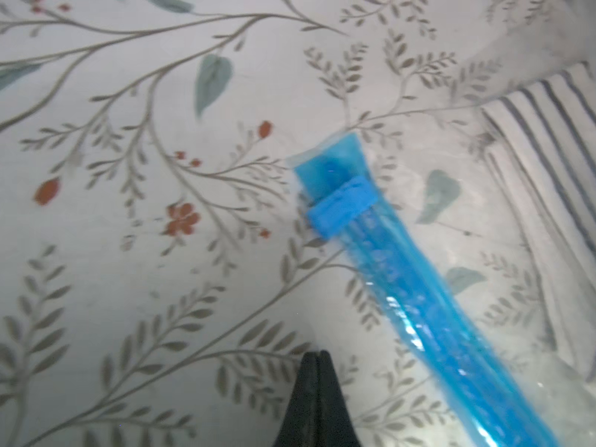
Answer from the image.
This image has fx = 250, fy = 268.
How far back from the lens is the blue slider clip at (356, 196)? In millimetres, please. 105mm.
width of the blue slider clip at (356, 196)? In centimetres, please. 1.3cm.
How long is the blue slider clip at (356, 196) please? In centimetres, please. 3.1cm.
